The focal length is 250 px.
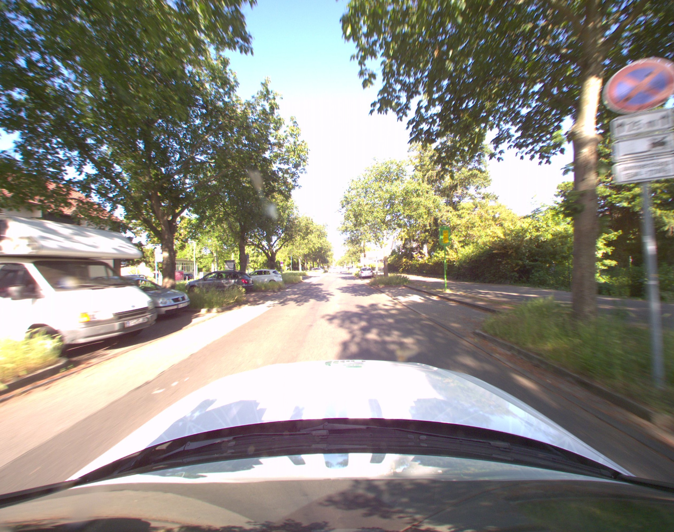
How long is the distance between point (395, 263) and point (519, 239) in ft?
88.4

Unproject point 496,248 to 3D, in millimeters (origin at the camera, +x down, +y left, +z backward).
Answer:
(-897, -8811, -14356)

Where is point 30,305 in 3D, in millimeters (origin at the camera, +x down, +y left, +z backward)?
(737, 5730, -4638)

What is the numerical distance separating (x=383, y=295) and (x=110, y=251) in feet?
36.8

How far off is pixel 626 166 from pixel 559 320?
2.60 meters

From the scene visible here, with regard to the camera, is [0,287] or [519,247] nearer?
[0,287]

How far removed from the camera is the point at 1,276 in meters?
4.91

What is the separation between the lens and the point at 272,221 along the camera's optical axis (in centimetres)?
1906

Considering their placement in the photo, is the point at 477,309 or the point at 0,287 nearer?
the point at 0,287

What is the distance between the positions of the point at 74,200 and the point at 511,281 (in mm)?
21938

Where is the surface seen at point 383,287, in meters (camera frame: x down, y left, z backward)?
(1.66, -3.09, -18.80)

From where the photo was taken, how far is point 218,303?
10.2m

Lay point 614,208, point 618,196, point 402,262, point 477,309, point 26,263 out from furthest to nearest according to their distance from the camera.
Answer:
point 402,262
point 614,208
point 618,196
point 477,309
point 26,263

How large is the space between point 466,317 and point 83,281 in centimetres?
926

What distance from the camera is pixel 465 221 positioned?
2078 centimetres

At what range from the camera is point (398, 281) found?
18913 millimetres

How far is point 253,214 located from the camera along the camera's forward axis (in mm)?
15201

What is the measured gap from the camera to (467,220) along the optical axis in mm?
20853

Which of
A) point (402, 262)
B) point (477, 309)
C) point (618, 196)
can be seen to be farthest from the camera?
point (402, 262)

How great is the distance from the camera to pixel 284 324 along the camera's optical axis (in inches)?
274

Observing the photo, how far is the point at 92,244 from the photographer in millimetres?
5412

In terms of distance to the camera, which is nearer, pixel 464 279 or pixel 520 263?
pixel 520 263

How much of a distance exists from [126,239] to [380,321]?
7.08 meters
